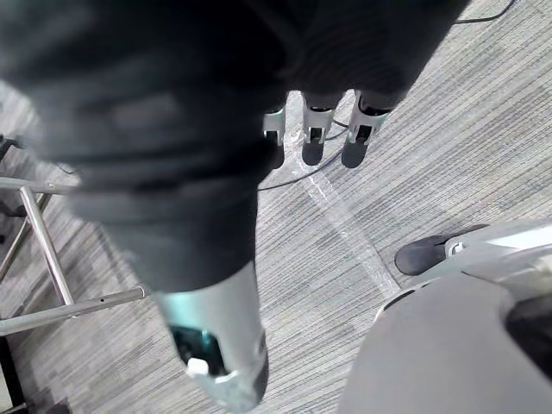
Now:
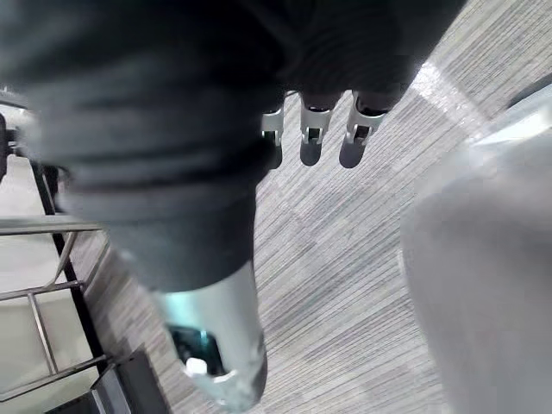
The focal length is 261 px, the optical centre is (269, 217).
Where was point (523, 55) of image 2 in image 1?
[414, 220]
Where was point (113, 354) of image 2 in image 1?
[35, 401]
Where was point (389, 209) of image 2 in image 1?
[303, 320]
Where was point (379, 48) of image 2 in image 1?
on the gripper
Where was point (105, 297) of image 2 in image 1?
[29, 342]
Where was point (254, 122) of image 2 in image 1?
on the gripper
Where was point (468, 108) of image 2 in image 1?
[369, 252]
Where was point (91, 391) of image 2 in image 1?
out of view
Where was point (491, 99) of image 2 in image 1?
[386, 250]
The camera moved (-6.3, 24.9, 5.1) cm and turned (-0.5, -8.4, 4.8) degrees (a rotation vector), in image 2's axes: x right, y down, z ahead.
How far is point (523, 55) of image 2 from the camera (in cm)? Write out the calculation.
Match in image 1: (414, 220)
Lens distortion: too large to triangulate
Depth by eye ≈ 43.0 cm
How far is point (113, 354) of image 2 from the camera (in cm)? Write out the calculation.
Match in image 1: (35, 401)
Lens distortion: too large to triangulate
Depth by eye ≈ 124.1 cm
